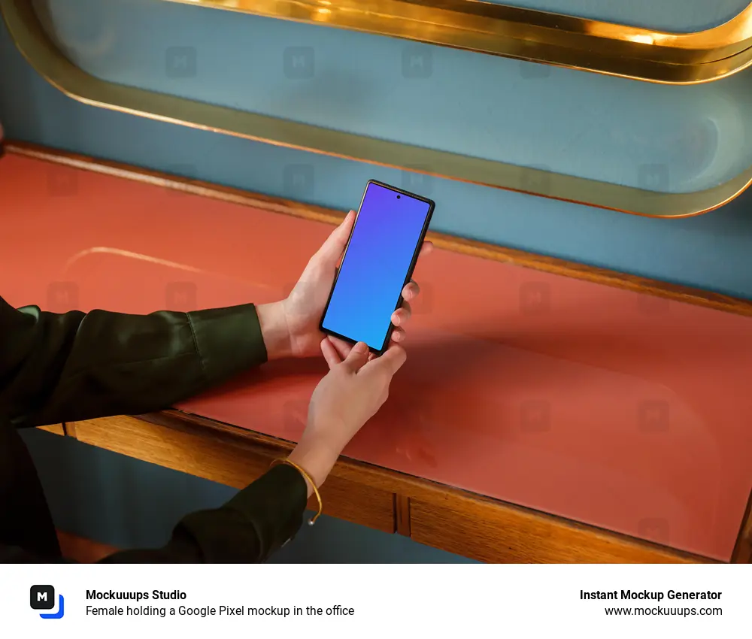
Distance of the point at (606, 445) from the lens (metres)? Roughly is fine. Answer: The camera is 1.3 metres from the point at (606, 445).
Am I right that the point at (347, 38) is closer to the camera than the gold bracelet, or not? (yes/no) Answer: no
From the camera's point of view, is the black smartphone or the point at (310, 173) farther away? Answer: The point at (310, 173) is further away.
